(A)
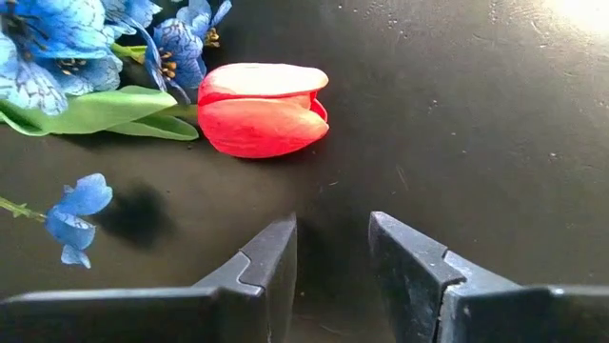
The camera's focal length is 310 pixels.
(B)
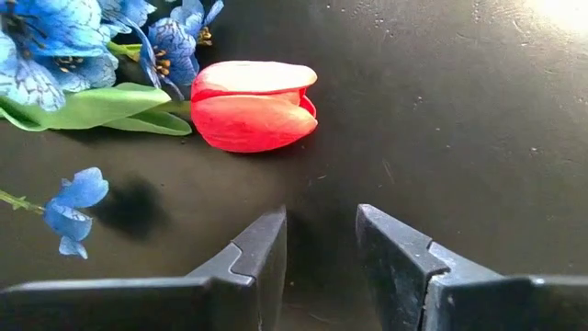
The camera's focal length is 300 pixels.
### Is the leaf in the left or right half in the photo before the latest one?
left

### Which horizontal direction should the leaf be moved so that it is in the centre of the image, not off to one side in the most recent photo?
right

